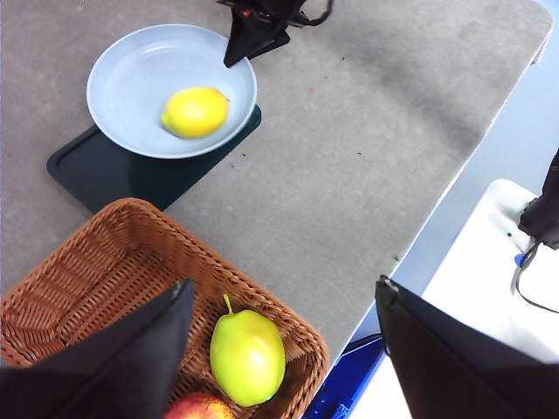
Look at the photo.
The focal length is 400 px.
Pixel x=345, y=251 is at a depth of 499mm.
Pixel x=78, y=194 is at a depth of 506mm.
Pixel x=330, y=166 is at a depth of 556mm.
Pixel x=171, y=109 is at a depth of 523mm.
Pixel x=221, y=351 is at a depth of 370mm.
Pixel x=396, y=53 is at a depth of 666mm.
